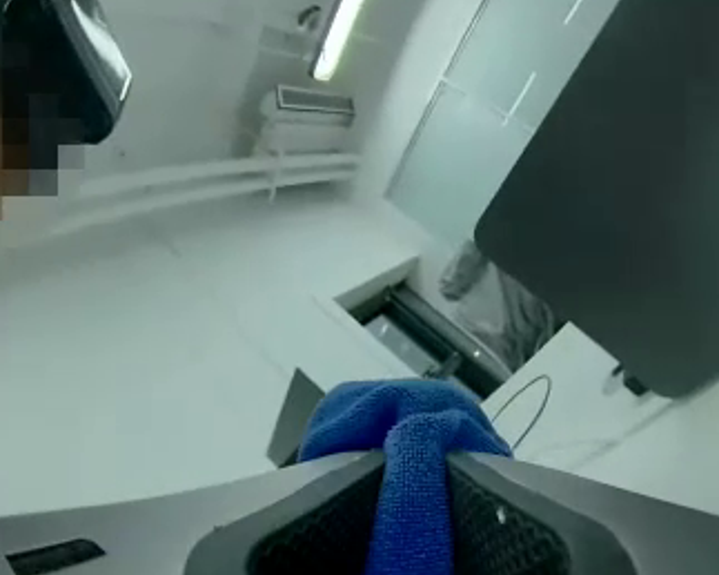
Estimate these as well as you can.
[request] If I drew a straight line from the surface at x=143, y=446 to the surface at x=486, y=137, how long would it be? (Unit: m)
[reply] 2.793 m.
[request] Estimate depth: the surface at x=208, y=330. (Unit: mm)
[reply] 1751 mm.
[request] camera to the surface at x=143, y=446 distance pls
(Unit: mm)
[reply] 1242 mm.
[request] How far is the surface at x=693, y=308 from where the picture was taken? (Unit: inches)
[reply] 7.0 in.
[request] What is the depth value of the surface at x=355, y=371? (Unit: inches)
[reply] 74.1 in.
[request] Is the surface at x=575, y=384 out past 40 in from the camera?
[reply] No.
